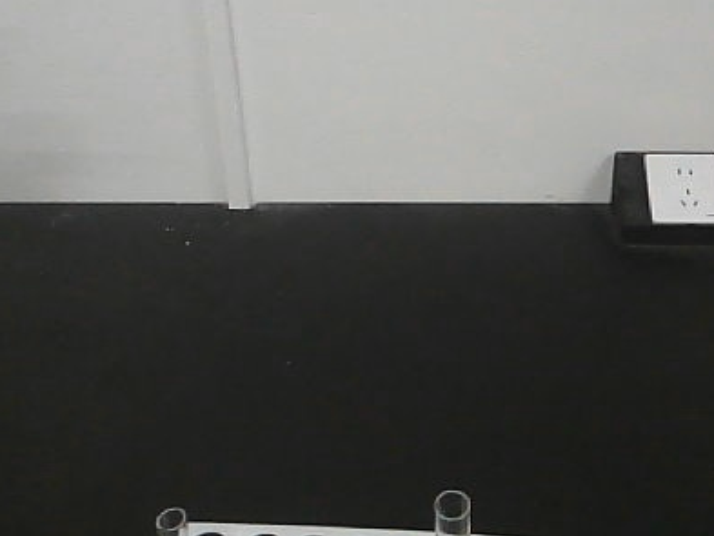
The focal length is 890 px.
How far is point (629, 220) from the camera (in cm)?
96.7
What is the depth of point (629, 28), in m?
0.958
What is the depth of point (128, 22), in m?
0.972
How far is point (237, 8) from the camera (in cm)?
95.1
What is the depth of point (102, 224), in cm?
102.6
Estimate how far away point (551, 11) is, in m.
0.956
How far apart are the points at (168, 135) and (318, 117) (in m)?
0.178
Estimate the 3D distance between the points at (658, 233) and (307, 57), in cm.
42.5
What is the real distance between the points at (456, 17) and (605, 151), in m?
0.233
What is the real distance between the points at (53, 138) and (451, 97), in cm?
46.5
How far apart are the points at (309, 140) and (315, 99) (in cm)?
5.3
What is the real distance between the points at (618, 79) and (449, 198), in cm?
24.1
